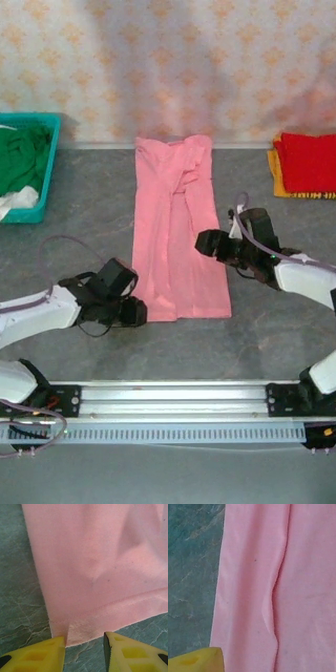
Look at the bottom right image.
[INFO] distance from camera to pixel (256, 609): 237 millimetres.
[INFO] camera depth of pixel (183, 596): 353 millimetres.
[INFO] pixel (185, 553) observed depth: 359 millimetres.
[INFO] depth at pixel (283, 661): 207 millimetres.
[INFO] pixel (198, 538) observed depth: 336 millimetres.
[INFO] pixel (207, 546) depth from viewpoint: 318 millimetres.
